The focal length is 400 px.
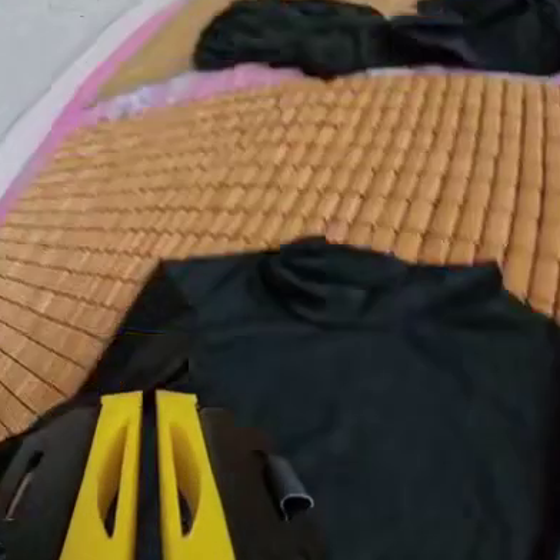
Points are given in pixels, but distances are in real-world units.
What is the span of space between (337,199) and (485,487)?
1.046ft

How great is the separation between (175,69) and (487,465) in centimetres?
103.2

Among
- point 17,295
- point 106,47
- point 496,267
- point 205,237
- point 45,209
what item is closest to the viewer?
point 496,267

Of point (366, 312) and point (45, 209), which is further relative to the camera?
point (45, 209)

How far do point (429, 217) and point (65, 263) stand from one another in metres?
0.537

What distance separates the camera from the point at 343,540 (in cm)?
24.7

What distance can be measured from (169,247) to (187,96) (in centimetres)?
45.2

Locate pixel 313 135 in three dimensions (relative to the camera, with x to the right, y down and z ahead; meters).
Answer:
(0.052, -0.195, 0.552)

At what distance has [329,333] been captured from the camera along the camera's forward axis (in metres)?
0.357

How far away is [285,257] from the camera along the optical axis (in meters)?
0.396

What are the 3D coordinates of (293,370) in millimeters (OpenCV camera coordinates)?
(13, 76, 346)

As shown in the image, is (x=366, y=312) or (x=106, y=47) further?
(x=106, y=47)

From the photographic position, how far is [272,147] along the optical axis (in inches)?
22.37

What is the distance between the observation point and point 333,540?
24.9 cm

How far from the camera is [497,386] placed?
0.927ft

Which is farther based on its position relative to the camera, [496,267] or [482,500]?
[496,267]

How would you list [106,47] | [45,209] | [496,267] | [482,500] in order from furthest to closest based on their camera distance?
1. [106,47]
2. [45,209]
3. [496,267]
4. [482,500]

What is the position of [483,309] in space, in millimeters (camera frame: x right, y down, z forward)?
(165, 14, 316)

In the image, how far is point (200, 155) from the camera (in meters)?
0.629

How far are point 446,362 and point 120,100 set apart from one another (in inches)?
39.96

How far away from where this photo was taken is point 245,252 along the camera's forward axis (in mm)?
446

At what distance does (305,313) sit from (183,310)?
0.130 meters

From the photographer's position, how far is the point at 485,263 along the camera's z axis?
0.338 metres
